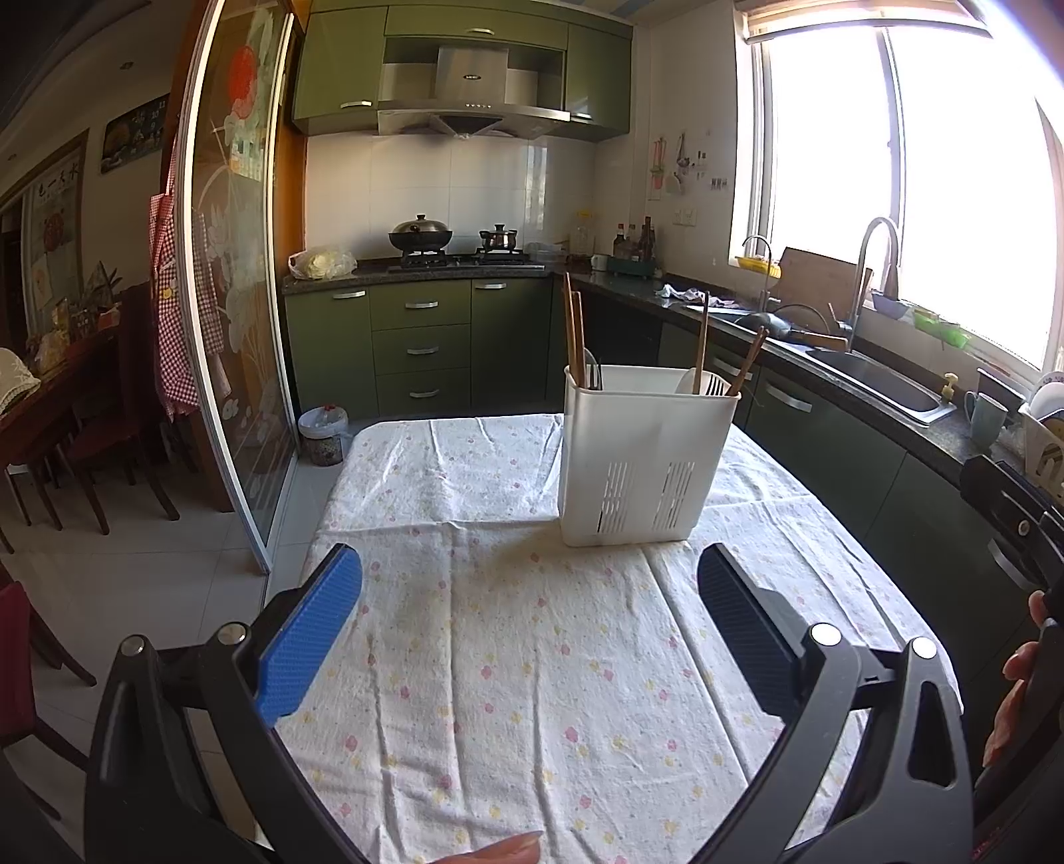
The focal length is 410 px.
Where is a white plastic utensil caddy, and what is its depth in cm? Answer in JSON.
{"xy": [640, 445], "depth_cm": 32.3}
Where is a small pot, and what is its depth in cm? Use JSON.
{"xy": [419, 235], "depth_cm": 176.9}
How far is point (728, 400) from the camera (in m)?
0.306
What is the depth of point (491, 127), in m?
1.734
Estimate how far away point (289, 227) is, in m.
1.632
